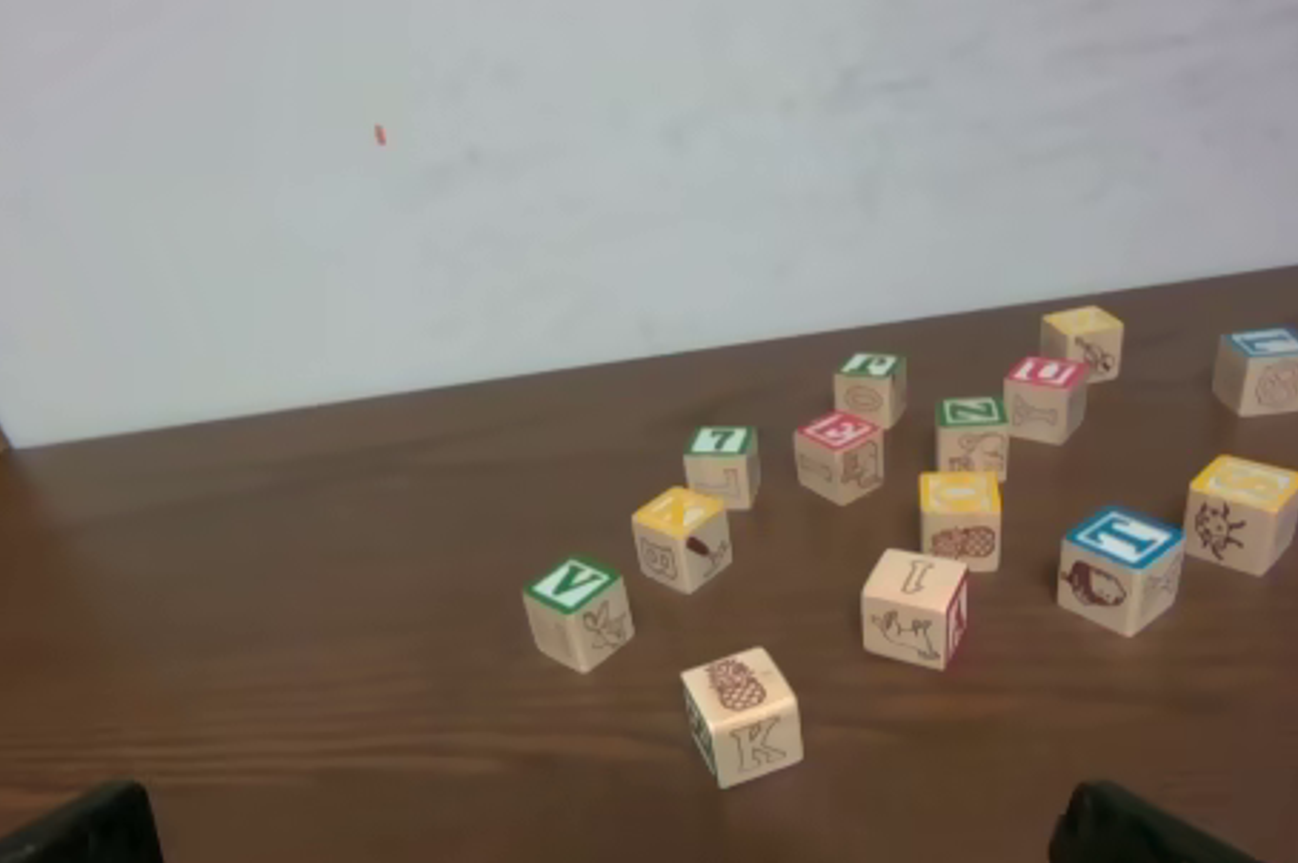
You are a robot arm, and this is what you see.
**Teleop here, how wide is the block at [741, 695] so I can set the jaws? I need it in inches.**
1.3in

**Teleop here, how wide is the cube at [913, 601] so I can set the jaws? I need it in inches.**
1.4in

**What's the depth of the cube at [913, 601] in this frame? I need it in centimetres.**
32.3cm

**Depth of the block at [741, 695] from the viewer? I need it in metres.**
0.299m

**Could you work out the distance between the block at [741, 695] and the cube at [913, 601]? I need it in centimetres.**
7.3cm

